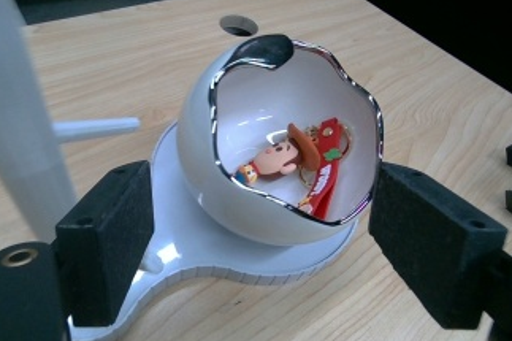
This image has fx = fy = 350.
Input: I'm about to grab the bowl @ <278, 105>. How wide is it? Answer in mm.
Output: 120 millimetres
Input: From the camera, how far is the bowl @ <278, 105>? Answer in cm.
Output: 26.4 centimetres, roughly.
